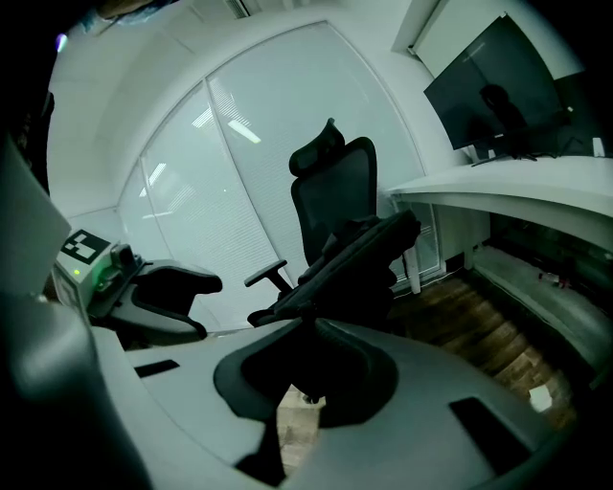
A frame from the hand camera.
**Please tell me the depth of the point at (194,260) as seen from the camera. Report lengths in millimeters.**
1203 mm

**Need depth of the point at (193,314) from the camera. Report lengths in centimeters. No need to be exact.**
149 cm

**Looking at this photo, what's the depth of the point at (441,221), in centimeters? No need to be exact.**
84 cm

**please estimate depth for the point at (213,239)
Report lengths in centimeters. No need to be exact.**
110 cm

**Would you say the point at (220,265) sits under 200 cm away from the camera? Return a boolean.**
true

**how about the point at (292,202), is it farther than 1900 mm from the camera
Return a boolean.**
false

